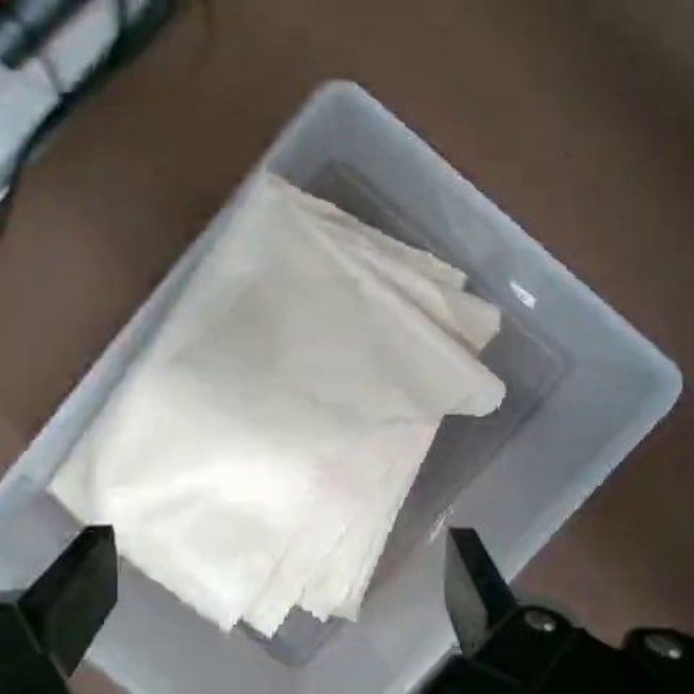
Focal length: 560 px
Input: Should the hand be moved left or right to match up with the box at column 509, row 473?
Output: Right.
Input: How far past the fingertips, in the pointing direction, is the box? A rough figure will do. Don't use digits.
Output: Two hundred ten millimetres.
